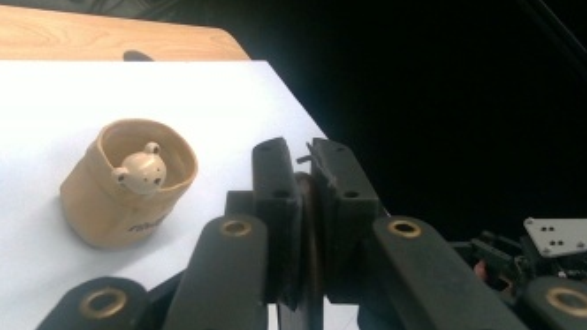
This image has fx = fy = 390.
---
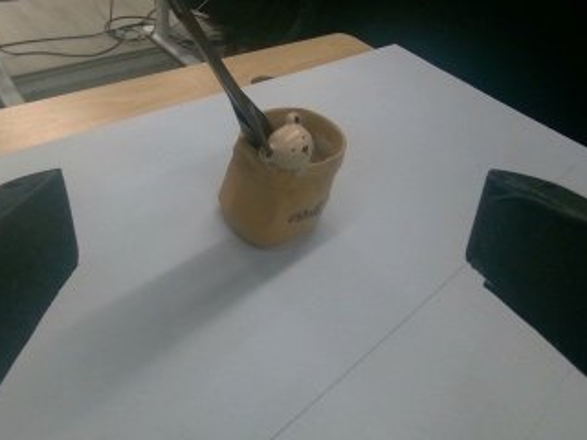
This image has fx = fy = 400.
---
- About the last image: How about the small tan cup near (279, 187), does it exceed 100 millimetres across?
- no
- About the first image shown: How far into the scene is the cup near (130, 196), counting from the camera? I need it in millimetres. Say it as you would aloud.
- two hundred fifty-five millimetres
